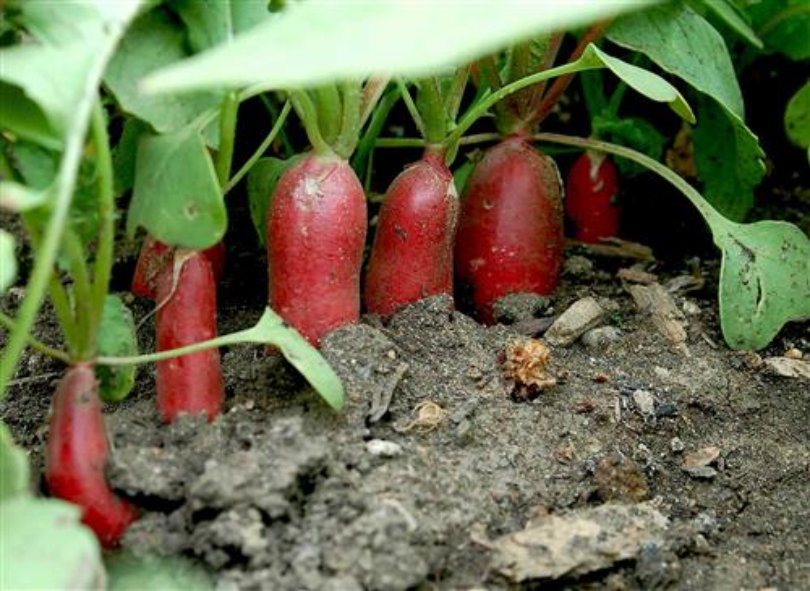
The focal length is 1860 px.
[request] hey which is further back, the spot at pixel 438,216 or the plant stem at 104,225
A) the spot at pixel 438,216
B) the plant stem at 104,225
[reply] A
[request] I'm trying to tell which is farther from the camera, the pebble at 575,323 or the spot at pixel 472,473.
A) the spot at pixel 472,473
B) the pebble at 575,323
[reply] B
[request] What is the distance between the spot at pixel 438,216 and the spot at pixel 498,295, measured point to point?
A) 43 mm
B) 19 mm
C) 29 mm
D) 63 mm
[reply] A
